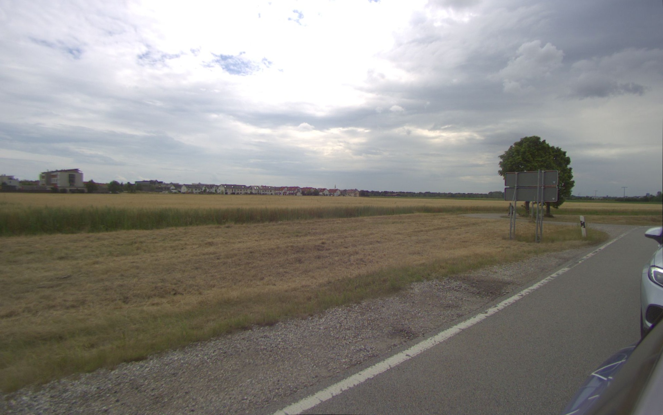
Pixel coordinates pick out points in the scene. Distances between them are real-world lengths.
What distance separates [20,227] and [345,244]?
39.9 feet

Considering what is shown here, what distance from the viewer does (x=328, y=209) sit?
27096 mm

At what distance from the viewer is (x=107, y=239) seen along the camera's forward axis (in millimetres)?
11803

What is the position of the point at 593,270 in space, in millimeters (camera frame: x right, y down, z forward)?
(5871, 1415, 7557)

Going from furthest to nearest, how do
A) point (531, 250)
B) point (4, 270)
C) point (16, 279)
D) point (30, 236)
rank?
point (30, 236)
point (531, 250)
point (4, 270)
point (16, 279)

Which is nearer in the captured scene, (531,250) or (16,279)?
(16,279)

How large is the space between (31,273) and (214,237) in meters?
6.28

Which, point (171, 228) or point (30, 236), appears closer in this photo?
point (30, 236)

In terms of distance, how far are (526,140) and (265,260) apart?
36814 mm

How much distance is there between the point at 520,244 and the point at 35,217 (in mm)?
18606

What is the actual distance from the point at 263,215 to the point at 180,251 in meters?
11.7

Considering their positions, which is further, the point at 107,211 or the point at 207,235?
the point at 107,211

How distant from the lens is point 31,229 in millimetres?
12940

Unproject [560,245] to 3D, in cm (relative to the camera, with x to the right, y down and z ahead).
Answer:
(791, 136, 1158)

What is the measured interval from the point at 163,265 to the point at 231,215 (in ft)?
42.9

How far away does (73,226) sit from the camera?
1413 cm

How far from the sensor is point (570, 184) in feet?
126

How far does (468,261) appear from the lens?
327 inches

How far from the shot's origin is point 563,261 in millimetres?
9022

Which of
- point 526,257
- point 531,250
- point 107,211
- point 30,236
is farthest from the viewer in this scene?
point 107,211

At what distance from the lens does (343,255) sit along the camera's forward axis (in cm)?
932

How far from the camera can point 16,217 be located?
12.8 meters

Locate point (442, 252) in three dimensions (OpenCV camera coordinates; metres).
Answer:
(3.61, 1.47, 10.70)
